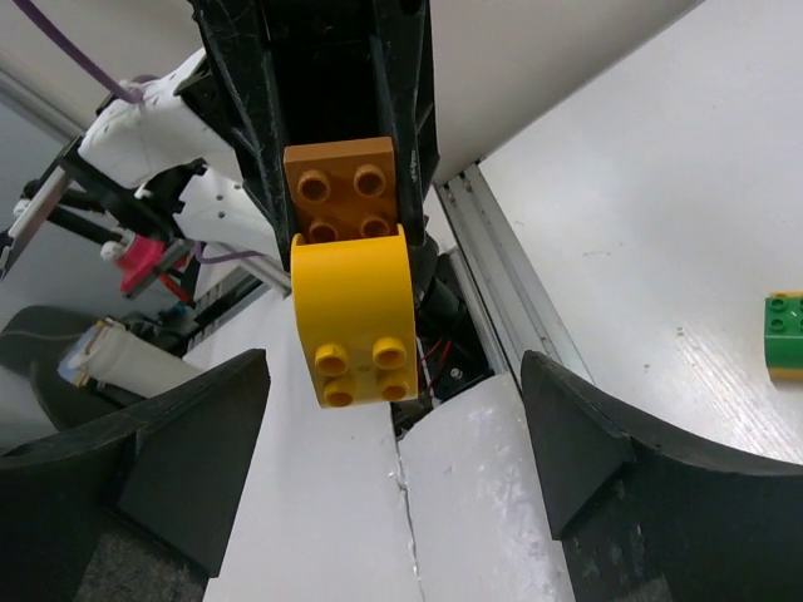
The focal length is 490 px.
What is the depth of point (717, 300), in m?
0.409
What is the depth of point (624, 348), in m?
0.437
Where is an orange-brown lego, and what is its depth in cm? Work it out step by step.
Location: (341, 182)
Edges: (292, 195), (394, 185)
Apparent span = √((394 − 292)² + (195 − 185)²) = 102 px
Actual span ≈ 3.0 cm
Distance from the camera = focal length × actual span / apparent span = 490 × 3.0 / 102 = 14.4 cm
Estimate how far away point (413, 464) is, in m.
0.506
